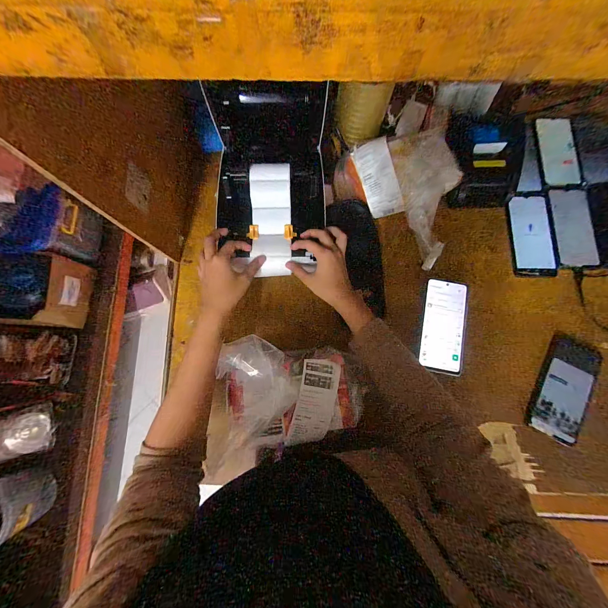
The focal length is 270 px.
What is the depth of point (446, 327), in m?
0.47
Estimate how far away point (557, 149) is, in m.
0.54
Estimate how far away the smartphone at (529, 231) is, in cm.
51.1
